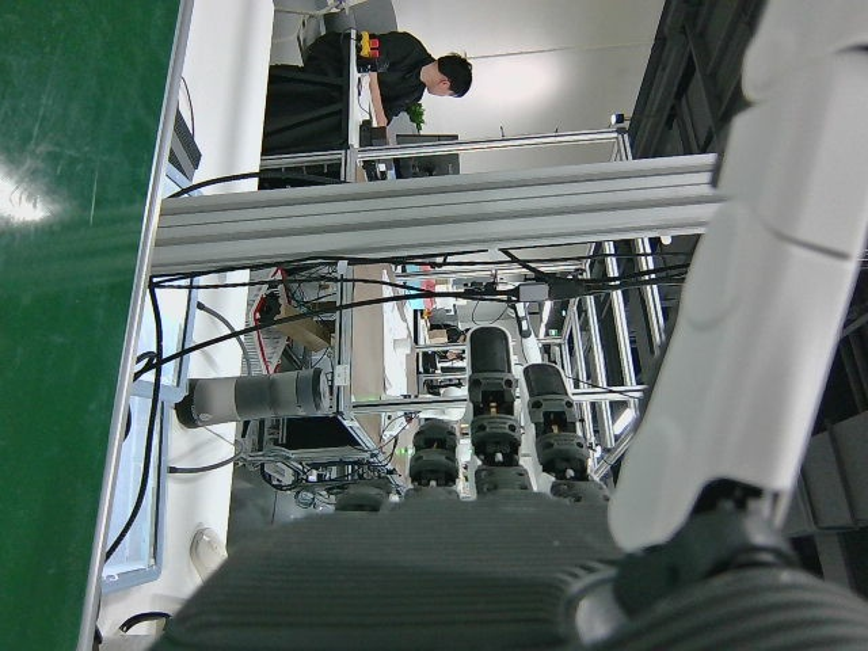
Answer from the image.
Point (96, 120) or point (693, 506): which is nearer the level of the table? point (96, 120)
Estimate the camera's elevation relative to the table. 18.0 centimeters
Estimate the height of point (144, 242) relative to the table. 0.0 centimeters
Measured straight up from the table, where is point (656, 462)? 20.7 centimeters
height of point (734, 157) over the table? 22.1 centimeters
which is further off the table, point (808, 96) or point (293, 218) point (808, 96)
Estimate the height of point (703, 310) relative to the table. 21.5 centimeters
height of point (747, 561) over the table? 21.5 centimeters
